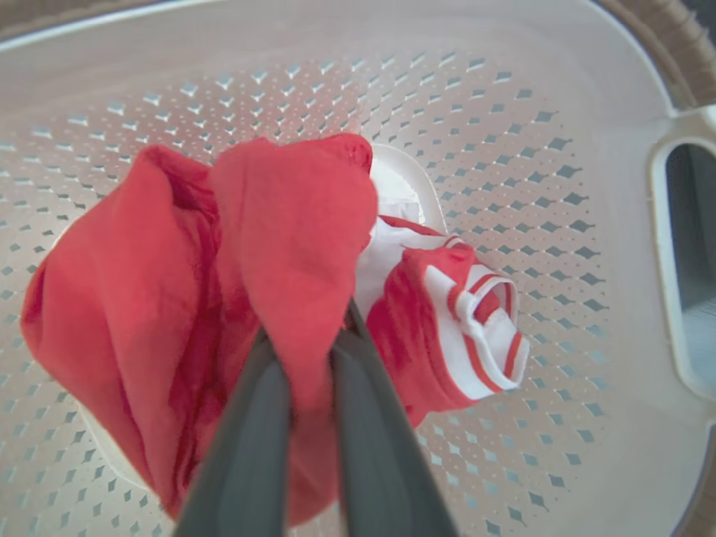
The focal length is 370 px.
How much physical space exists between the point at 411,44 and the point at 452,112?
57 mm

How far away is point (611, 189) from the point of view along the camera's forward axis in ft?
0.50

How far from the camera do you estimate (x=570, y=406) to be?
19.0 cm

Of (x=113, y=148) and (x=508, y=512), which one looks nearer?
(x=113, y=148)

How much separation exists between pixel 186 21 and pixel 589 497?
232 mm

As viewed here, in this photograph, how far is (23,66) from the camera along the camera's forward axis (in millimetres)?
78

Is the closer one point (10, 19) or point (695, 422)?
point (10, 19)

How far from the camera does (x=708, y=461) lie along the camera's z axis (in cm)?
14.1

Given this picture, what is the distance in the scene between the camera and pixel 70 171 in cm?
13.1

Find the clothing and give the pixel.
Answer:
[159,283]

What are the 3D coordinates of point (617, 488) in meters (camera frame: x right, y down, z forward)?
(0.109, 0.093, 0.161)

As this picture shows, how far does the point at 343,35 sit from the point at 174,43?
53 mm

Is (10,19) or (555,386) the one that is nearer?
(10,19)

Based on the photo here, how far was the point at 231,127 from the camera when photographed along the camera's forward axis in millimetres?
155

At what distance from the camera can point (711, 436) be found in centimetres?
14.1

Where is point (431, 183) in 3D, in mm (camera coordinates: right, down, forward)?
(46, -54, 233)

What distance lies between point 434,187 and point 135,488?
0.810 feet

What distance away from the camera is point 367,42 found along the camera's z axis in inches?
4.83
